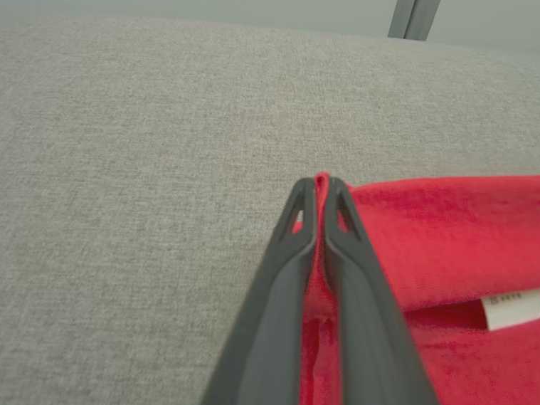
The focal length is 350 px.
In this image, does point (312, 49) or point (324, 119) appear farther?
point (312, 49)

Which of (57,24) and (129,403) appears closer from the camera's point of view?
(129,403)

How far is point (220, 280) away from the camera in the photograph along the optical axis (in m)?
0.144

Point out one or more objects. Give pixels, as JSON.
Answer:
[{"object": "label", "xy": [514, 307]}]

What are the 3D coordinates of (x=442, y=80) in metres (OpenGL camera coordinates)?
(0.135, 0.095, -0.249)

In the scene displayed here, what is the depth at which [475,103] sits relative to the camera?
0.227 m

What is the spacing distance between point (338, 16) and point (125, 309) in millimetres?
574

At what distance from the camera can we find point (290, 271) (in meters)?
0.075

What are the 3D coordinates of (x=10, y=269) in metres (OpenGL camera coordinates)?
(-0.101, -0.026, -0.147)

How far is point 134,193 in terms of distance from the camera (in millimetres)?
170

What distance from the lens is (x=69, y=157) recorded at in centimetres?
18.5

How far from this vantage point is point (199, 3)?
55.2 cm

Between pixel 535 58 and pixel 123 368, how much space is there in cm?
39.5

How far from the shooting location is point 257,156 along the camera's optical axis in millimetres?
186

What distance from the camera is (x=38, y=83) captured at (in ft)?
0.750

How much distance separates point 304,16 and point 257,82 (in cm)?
40.6

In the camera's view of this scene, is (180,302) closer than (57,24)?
Yes

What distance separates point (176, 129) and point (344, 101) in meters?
0.107
